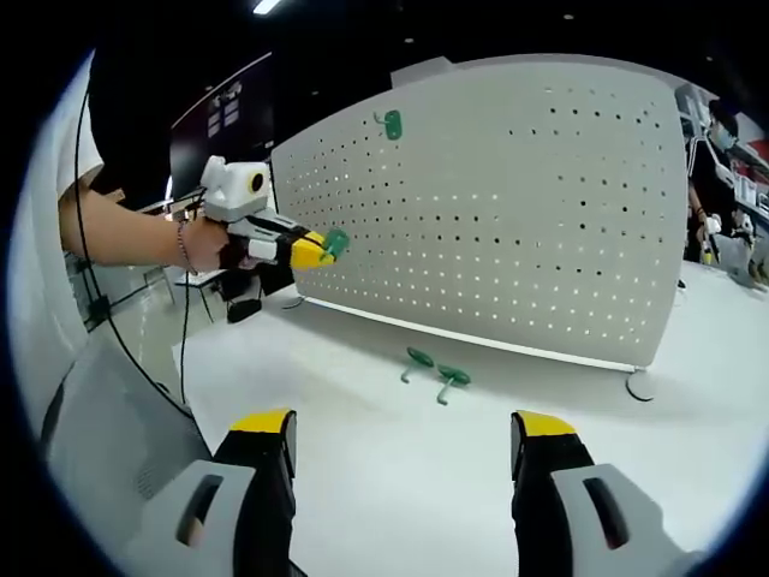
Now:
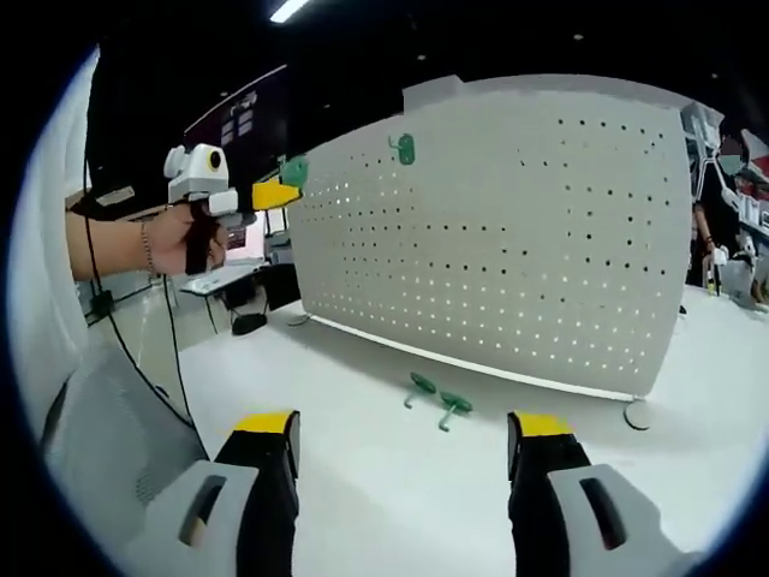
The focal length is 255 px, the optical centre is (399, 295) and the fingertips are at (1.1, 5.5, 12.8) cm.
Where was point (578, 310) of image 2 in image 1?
[575, 278]
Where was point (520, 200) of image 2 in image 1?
[511, 168]
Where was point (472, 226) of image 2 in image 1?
[463, 197]
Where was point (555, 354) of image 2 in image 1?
[553, 323]
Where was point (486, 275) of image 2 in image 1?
[479, 245]
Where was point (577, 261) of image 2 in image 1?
[572, 228]
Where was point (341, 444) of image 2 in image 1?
[339, 423]
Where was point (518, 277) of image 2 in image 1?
[512, 245]
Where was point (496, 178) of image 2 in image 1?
[486, 148]
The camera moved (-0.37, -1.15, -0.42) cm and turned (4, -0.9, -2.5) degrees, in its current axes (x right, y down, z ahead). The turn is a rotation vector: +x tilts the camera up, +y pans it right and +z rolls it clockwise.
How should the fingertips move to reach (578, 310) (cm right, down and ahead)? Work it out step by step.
Same point in image 1: (575, 278)
Lens distortion: too large to triangulate
Estimated depth ~ 24.8 cm
Right of the camera ~ 21.3 cm
Down from the camera ~ 1.8 cm
Offset = (right, down, depth) - fingertips = (21.3, 1.8, 24.8) - (1.1, 5.5, 12.8) = (20.2, -3.7, 12.0) cm
Between the fingers? no
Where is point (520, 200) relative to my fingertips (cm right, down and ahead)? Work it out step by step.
Same point in image 1: (511, 168)
Lens distortion: too large to triangulate
Estimated depth ~ 25.3 cm
Right of the camera ~ 13.9 cm
Down from the camera ~ -10.9 cm
Offset = (right, down, depth) - fingertips = (13.9, -10.9, 25.3) - (1.1, 5.5, 12.8) = (12.8, -16.4, 12.5) cm
Between the fingers? no
